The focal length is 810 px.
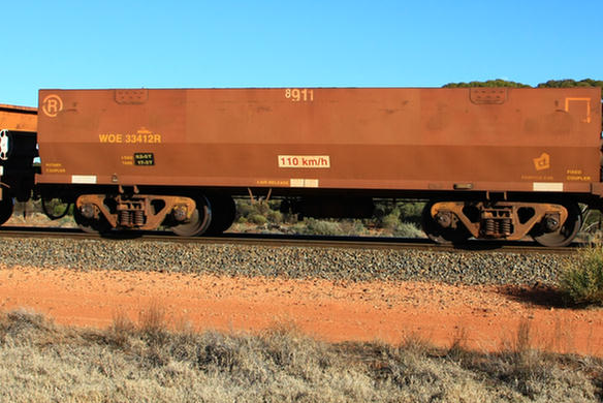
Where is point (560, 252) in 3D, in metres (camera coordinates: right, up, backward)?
(4.45, -0.88, -13.91)

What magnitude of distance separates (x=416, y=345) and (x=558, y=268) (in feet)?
18.5

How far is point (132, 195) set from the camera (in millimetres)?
16744

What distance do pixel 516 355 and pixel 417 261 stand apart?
19.1 ft

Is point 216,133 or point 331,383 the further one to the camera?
point 216,133

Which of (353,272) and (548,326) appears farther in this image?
(353,272)

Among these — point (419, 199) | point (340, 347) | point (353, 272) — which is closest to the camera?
point (340, 347)

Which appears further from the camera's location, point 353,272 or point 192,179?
point 192,179

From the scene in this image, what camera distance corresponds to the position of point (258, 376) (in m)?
7.36

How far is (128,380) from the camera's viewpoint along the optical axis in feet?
23.6

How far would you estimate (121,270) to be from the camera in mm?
13982

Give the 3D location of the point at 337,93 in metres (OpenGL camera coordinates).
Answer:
(0.69, 2.10, -15.69)

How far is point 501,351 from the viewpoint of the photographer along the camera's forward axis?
799cm

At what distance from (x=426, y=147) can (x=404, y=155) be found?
1.53 ft

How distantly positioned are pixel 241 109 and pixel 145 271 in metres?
4.02

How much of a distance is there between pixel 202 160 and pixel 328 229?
5700mm

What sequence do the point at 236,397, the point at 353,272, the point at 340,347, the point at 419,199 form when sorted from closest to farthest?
the point at 236,397, the point at 340,347, the point at 353,272, the point at 419,199

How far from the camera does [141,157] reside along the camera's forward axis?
16.7 meters

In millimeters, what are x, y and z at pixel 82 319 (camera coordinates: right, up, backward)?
(-2798, -1500, -10604)

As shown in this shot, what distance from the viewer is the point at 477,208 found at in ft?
50.7

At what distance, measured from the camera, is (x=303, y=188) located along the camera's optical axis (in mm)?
16077

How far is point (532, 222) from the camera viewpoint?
15153 mm

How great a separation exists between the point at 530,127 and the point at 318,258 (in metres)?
4.74
